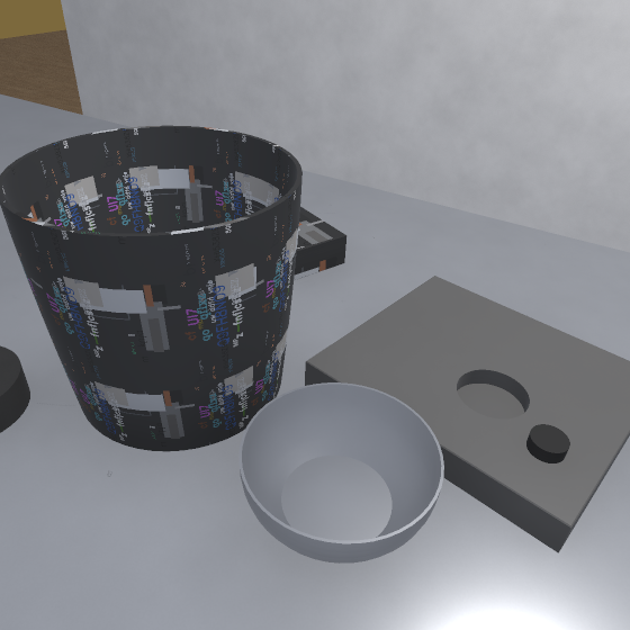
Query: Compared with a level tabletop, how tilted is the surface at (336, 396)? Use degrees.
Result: 83
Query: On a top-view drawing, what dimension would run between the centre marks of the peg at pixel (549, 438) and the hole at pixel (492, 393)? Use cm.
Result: 3.8
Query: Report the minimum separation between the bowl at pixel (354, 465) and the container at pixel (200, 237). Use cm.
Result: 1.6
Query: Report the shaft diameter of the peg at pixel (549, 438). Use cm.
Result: 1.7
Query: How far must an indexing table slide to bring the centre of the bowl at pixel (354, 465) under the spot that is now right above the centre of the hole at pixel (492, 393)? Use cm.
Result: 9.5
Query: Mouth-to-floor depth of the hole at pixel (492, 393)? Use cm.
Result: 0.9
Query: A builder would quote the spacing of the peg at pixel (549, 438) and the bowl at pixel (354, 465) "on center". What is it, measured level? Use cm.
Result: 9.4
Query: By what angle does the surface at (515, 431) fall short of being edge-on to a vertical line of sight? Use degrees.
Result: 90
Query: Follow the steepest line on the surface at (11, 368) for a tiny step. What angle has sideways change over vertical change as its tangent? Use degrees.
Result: 90
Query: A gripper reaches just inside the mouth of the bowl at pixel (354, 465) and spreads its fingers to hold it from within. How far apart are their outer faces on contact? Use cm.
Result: 7.8
